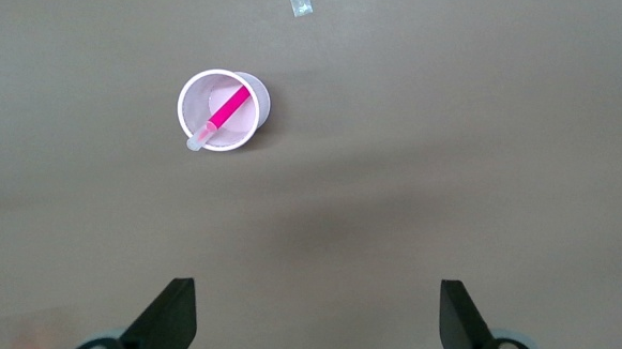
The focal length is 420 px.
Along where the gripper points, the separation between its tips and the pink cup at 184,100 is 30 centimetres.
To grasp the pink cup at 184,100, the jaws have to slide left.
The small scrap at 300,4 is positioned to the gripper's left.
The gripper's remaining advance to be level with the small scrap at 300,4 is 37 centimetres.
